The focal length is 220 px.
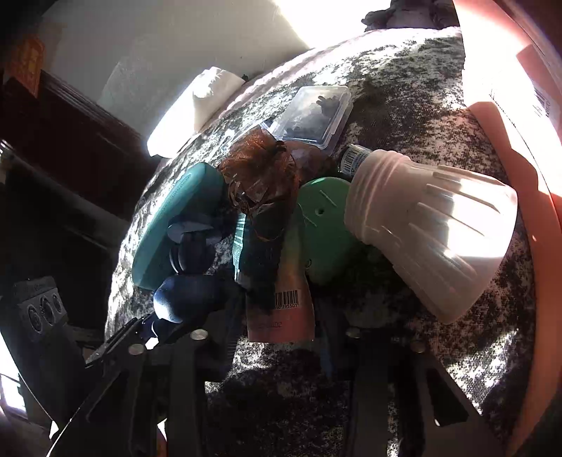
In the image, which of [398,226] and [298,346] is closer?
[398,226]

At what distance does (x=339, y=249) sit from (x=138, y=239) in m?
0.37

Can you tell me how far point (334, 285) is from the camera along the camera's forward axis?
12.2 cm

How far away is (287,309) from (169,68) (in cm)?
66.1

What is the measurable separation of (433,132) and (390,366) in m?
0.15

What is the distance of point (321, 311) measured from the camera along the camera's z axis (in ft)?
0.32

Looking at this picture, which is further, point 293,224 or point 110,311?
point 110,311

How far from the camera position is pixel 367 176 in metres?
0.08

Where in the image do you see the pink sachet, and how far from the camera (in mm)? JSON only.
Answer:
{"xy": [285, 302], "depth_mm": 110}

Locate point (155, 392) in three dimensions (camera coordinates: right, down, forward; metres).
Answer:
(-0.043, 0.055, 0.054)

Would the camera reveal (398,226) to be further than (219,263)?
No

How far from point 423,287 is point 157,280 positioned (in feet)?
0.81

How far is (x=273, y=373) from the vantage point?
0.12 m

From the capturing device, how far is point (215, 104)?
1.165 ft

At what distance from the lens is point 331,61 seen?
0.23 metres

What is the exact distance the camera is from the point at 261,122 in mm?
238

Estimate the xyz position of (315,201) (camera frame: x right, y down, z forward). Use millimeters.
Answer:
(24, -22, 129)

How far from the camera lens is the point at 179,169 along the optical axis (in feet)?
1.11
